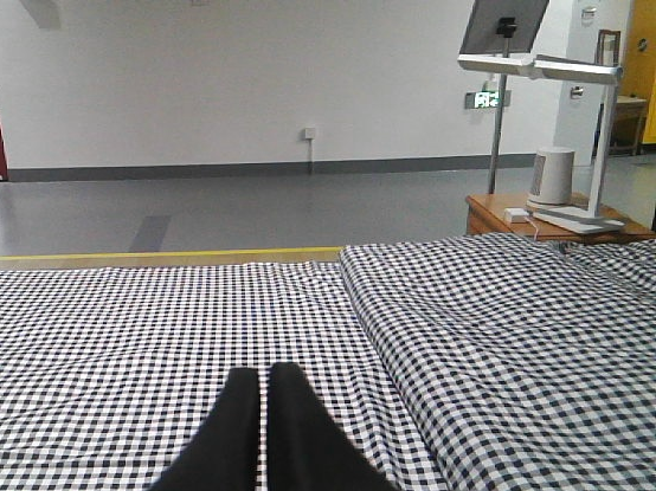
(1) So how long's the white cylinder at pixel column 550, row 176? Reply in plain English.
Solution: Somewhere around 0.17 meters.
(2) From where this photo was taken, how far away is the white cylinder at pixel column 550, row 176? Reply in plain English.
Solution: The depth is 1.83 meters.
